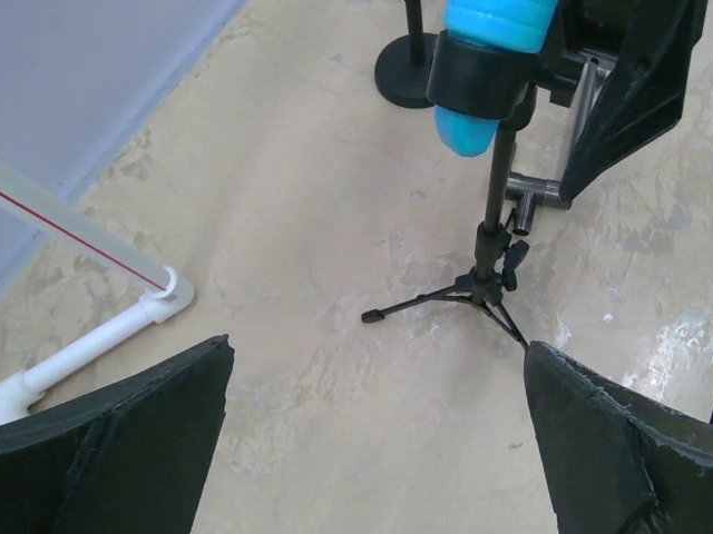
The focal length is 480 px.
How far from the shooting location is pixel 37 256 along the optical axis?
580mm

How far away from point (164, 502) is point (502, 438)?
0.358m

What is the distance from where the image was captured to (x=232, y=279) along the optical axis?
1.708 ft

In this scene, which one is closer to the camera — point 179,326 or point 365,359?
point 365,359

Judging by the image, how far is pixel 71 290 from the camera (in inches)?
21.76

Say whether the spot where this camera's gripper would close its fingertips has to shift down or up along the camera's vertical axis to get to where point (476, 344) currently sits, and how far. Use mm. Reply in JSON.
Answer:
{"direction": "down", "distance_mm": 48}

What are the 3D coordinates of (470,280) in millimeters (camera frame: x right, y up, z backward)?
(96, -12, -395)

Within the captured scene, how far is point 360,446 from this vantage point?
0.430 meters

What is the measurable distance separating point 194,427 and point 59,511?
4.7cm

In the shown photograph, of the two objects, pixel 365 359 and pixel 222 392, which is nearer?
pixel 222 392

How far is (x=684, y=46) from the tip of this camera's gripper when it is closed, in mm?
208

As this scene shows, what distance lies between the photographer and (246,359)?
0.483m

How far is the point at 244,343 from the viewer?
49.0 cm

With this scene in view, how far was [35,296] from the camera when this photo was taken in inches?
22.01

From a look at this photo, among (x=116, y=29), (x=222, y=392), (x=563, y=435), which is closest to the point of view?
(x=563, y=435)

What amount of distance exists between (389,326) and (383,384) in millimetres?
56

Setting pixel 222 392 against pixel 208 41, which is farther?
pixel 208 41

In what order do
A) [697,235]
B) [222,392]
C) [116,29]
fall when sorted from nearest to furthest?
1. [222,392]
2. [697,235]
3. [116,29]

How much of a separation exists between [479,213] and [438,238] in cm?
5.3

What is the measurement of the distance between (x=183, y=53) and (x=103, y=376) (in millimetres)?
435

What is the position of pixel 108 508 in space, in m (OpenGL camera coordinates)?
(-0.044, -0.044, -0.090)

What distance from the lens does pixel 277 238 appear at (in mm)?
530

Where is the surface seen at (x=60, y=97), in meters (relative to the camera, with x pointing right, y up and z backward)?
(-0.333, 0.192, -0.575)

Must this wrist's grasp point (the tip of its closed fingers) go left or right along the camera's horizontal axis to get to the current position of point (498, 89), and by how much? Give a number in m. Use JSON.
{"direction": "right", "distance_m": 0.036}

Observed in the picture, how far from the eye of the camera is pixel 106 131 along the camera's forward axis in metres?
0.635

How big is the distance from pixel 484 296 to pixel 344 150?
0.255 metres

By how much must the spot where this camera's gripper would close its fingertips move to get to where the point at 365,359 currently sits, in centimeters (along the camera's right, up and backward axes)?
(0.3, -6.4, -31.2)
